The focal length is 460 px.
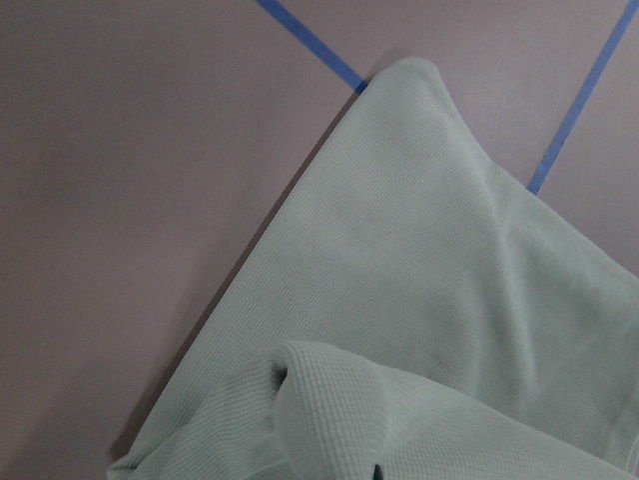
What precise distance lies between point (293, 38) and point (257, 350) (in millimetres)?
191

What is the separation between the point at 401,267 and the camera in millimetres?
301

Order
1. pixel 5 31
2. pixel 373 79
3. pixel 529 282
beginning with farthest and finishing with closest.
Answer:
1. pixel 529 282
2. pixel 373 79
3. pixel 5 31

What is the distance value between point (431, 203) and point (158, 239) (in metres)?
0.175

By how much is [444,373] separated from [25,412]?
9.52 inches

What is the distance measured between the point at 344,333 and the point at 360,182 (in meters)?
0.095

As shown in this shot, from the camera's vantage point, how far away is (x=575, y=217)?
365 millimetres

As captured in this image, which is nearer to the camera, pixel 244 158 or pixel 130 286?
pixel 130 286

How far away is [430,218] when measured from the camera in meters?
0.311

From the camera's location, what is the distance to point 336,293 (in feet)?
0.935

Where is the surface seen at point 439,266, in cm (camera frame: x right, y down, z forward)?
(8.0, 1.6, 31.1)

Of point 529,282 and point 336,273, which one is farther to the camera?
point 529,282

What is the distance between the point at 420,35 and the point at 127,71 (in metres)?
0.195

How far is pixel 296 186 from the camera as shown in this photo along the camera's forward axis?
0.931 feet

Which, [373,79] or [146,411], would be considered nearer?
[146,411]

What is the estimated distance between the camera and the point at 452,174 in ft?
1.036

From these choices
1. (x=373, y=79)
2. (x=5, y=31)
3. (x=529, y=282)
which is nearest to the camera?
(x=5, y=31)

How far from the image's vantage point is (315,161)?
289mm

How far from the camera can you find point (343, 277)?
0.940 ft

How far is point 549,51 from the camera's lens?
1.201ft

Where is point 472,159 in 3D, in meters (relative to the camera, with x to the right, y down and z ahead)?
(0.106, -0.058, 0.323)

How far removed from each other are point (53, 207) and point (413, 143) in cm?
21.7

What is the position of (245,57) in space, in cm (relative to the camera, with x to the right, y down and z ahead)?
(-4.5, -11.1, 27.9)
